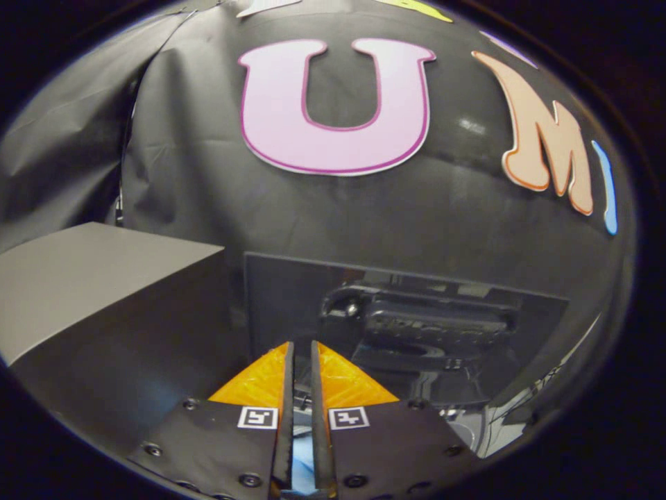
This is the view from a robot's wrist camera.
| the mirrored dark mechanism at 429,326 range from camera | 17.0 cm. |
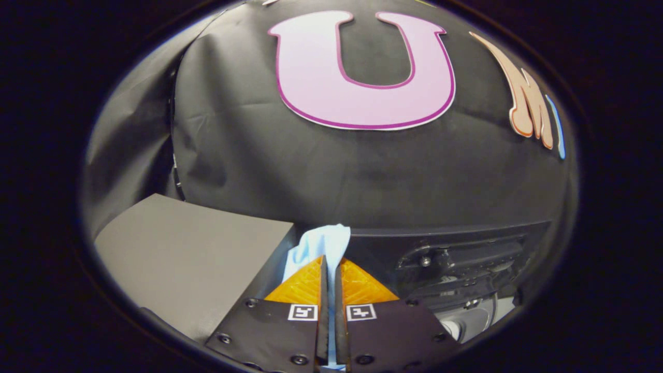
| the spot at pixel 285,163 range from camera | 26.2 cm. |
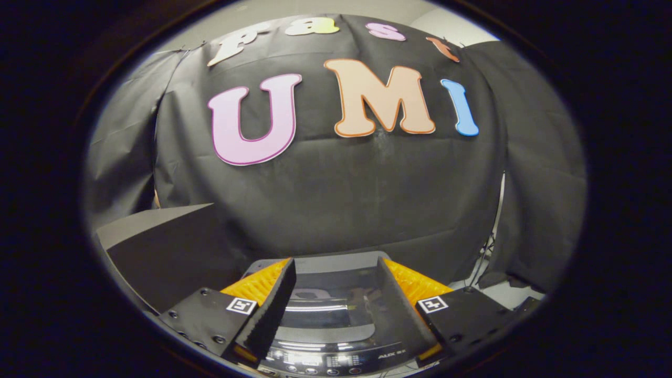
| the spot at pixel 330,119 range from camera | 41.6 cm. |
